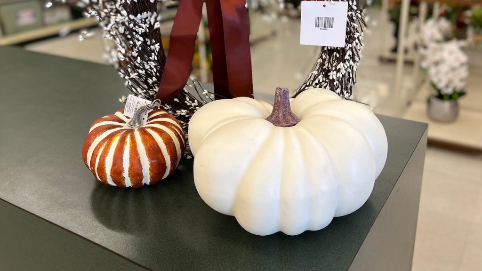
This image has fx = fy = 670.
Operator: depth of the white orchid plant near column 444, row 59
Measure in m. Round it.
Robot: 2.73
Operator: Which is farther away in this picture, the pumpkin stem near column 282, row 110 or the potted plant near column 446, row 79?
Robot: potted plant
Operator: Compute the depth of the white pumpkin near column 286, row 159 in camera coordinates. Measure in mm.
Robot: 880
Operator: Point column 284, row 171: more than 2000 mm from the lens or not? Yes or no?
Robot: No.
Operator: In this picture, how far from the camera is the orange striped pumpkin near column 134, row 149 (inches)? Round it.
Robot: 39
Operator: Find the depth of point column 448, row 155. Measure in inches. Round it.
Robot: 101
